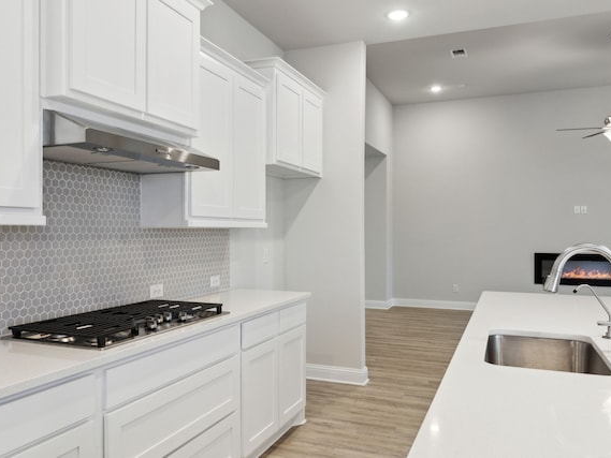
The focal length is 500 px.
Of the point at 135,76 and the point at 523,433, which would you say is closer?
the point at 523,433

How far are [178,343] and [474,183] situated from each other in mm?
6464

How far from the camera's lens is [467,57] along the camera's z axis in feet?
18.5

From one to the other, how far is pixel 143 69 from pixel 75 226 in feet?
2.52

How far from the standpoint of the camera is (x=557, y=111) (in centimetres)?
716

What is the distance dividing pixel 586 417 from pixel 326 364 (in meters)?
3.33

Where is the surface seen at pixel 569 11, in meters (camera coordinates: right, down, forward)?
(1.88, -1.55, 3.62)

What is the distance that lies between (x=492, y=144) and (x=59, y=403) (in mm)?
7202

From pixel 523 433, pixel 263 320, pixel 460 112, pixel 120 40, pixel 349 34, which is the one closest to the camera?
pixel 523 433

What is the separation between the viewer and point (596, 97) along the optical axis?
22.8ft

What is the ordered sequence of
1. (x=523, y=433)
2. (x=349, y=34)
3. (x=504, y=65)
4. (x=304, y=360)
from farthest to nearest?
(x=504, y=65) → (x=349, y=34) → (x=304, y=360) → (x=523, y=433)

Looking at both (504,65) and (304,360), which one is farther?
(504,65)

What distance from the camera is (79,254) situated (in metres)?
2.30

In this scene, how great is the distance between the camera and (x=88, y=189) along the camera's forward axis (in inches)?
92.5

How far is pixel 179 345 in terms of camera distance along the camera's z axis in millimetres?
2084

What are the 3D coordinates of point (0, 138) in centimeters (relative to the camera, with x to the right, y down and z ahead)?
(-96, -28, 157)

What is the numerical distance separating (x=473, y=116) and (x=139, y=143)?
6603 millimetres

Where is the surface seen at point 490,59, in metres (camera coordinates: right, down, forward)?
(2.08, -1.91, 5.71)

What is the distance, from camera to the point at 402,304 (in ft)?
26.7

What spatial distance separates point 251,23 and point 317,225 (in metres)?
1.72

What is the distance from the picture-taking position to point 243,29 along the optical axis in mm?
3805

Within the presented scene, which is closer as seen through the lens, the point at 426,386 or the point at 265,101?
the point at 265,101

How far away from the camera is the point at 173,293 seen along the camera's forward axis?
2.97 meters
